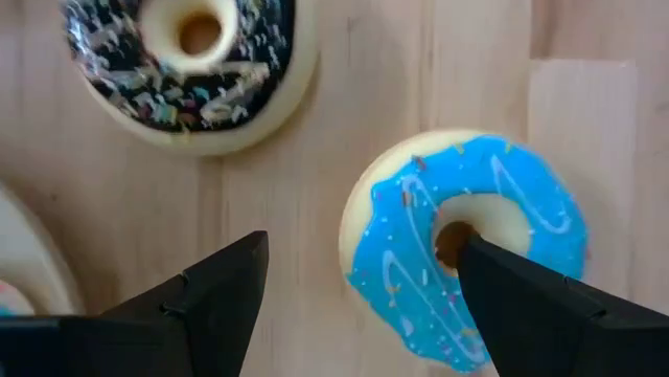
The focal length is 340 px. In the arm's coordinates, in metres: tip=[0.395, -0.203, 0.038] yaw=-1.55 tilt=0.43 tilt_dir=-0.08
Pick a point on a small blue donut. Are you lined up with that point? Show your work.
Small blue donut: pixel (412, 293)
Spot straight below the gripper: (368, 250)
Gap right in the image ≈ 0.014 m
Gap up in the image ≈ -0.014 m
Image right, in the arm's axes = (cos(yaw), sin(yaw)) = (cos(-1.55), sin(-1.55)) = (0.021, -1.000)
Image up, in the arm's axes = (-sin(yaw), cos(yaw)) = (1.000, 0.021)
Move = gap right × image right + gap up × image up = 0.014 × (0.021, -1.000) + (-0.014) × (1.000, 0.021) = (-0.014, -0.014) m
New position = tip + move = (0.395, -0.203) + (-0.014, -0.014) = (0.381, -0.217) m
Length of the move = √((-0.014)² + (-0.014)²) = 0.01980 m
Lined up (within 0.02 m)? 0.01980 < 0.02, so yes
